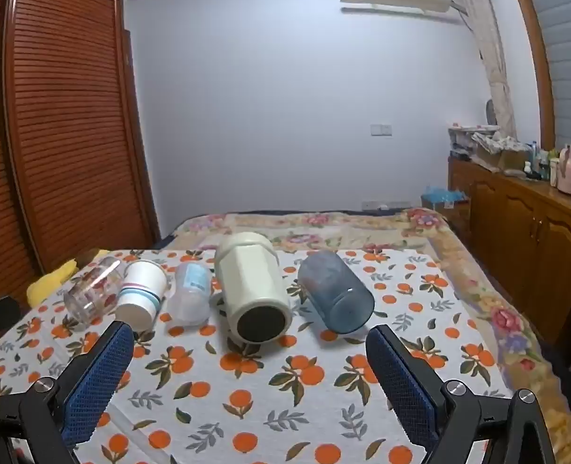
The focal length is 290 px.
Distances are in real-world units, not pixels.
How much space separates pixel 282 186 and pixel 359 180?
624 millimetres

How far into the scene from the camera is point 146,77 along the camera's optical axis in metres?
2.03

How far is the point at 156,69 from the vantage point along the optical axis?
199.8cm

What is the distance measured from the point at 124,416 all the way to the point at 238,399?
11.5cm

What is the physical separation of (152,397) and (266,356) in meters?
0.13

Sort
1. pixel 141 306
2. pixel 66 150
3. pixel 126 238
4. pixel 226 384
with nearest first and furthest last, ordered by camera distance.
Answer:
pixel 226 384, pixel 141 306, pixel 66 150, pixel 126 238

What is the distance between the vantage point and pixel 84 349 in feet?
0.93

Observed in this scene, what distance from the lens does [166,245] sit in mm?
1234

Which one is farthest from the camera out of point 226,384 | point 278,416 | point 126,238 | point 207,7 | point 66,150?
point 207,7

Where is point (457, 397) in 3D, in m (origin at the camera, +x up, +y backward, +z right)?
(-0.044, -0.060, 0.049)

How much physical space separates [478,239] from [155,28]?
9.737 feet

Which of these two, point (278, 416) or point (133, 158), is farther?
point (133, 158)

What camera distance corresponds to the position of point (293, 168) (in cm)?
224.3

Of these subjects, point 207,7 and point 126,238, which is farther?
point 207,7

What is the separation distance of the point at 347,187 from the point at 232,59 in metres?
1.36

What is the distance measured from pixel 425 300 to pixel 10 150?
111.0 cm

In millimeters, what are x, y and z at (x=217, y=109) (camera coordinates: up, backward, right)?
(981, -2108, -518)

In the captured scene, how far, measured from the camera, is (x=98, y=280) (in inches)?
13.80

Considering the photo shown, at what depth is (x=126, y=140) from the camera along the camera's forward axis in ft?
4.01

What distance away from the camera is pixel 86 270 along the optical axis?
0.49m

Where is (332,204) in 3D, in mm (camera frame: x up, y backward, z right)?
(220, -2320, 382)

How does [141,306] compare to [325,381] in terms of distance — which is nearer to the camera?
[325,381]

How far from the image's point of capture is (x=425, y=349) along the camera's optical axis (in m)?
0.28
